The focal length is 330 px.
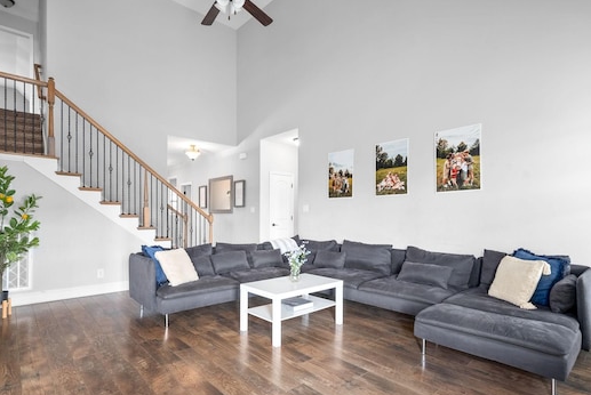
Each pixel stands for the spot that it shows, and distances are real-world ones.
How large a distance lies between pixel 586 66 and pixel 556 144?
2.47 feet

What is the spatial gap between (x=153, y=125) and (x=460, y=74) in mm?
5251

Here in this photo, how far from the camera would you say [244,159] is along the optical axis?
24.5ft

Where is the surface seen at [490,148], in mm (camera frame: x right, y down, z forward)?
(2259, -553, 3954)

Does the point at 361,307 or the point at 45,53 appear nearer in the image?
the point at 361,307

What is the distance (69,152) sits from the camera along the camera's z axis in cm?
526

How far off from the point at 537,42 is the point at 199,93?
5.76 metres

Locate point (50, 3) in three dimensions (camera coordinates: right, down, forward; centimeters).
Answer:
(-393, -309, 537)

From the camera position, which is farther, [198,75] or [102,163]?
[198,75]

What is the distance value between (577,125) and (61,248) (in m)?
6.34

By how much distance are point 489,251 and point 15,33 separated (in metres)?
10.3

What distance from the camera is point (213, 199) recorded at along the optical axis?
8.45m

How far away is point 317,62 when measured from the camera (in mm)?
6030

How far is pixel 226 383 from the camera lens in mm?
2278

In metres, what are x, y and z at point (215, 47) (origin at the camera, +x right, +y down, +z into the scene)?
(-1.77, -3.28, 7.42)

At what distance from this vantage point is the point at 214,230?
8.39 meters

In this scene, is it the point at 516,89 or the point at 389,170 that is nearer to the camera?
the point at 516,89

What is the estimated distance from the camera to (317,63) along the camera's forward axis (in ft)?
19.8

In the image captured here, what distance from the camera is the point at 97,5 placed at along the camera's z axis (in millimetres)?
5834

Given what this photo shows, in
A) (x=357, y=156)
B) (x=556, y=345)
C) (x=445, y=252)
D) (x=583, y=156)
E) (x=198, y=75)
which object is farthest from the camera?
(x=198, y=75)

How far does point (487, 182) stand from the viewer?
3970mm

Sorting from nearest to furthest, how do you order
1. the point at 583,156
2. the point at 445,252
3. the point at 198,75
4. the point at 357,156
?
the point at 583,156 → the point at 445,252 → the point at 357,156 → the point at 198,75

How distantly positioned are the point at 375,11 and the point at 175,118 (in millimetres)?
4112
